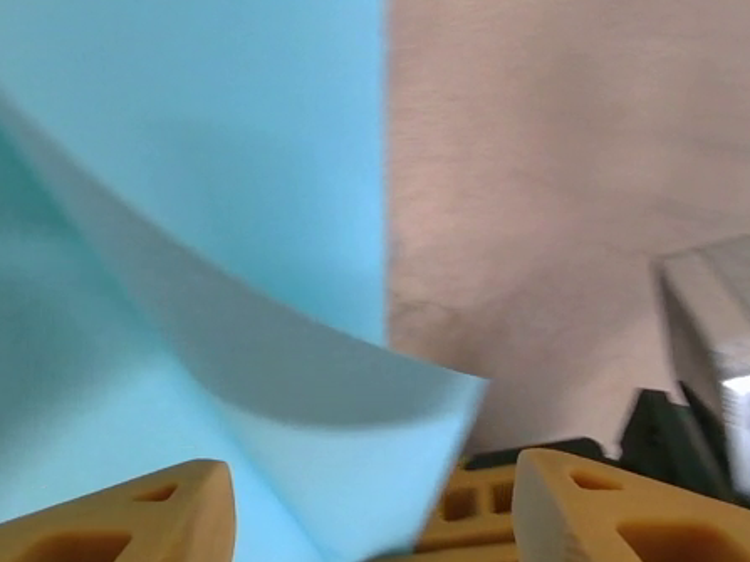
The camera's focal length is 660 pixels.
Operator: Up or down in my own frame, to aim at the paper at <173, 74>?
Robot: up
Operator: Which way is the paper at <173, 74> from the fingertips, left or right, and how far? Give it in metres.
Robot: 0.030 left
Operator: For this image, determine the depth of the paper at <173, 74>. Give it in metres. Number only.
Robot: 0.100
